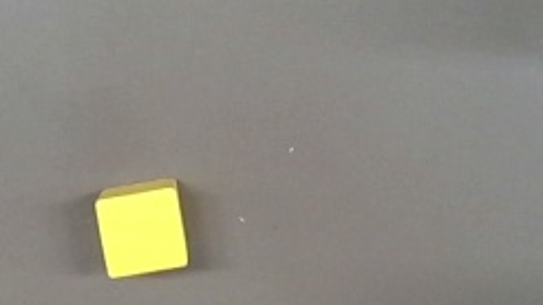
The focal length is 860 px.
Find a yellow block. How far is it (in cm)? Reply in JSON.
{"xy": [142, 219], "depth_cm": 51.5}
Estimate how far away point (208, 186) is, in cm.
55.5
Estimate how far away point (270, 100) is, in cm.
54.2
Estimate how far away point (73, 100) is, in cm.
54.2
